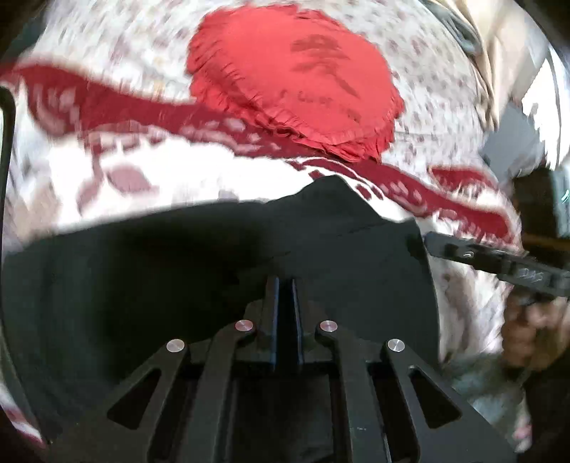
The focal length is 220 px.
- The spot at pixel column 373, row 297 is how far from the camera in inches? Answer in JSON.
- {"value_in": 6.0}
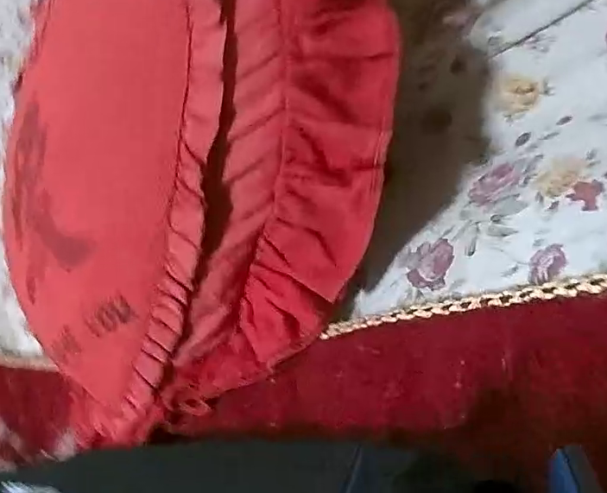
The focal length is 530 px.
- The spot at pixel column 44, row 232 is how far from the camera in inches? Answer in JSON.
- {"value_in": 12.5}
